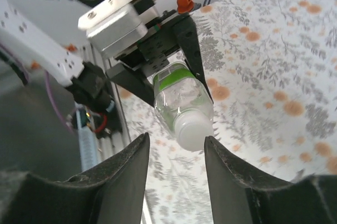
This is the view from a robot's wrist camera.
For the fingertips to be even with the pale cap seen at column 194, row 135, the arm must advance 0.019 meters.
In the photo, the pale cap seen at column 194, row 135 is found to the right of the gripper.
